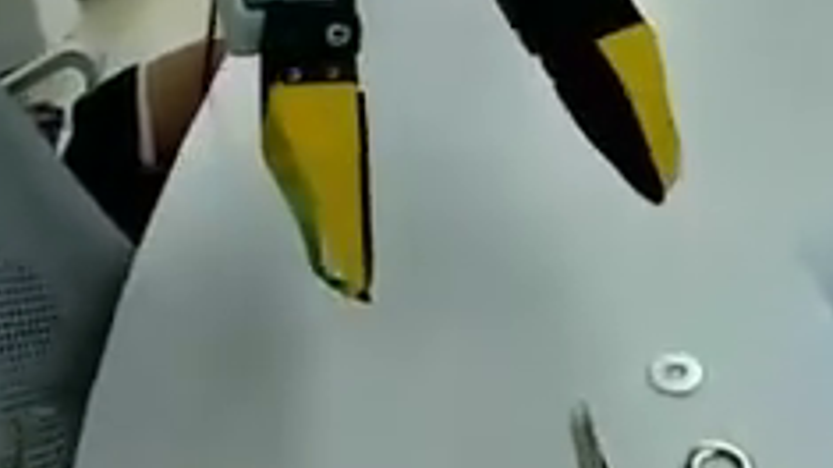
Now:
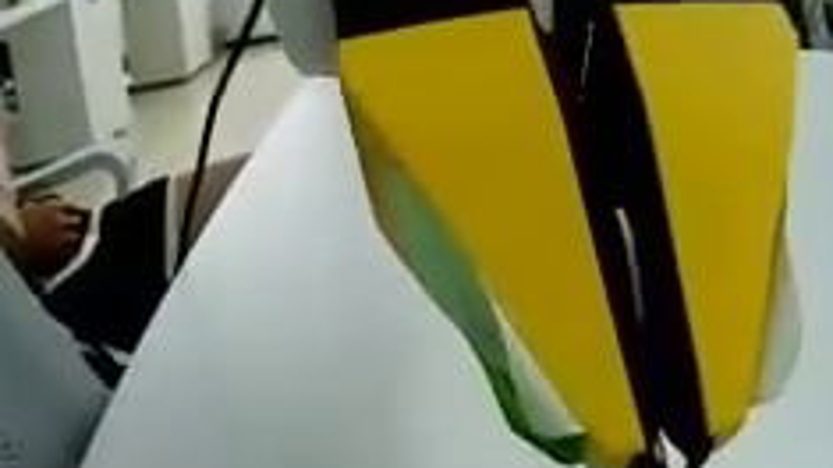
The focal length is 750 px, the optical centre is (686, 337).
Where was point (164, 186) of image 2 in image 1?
[134, 74]
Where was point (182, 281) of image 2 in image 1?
[188, 143]
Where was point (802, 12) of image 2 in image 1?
out of view
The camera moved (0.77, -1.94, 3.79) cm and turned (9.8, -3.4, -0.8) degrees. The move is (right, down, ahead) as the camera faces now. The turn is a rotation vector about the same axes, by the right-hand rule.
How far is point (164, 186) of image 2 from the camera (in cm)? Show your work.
Same point in image 1: (134, 74)
Lens distortion: too large to triangulate
Estimated depth ≈ 74.9 cm
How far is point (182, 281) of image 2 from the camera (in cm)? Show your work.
Same point in image 1: (188, 143)
Lens distortion: too large to triangulate
Estimated depth ≈ 29.4 cm
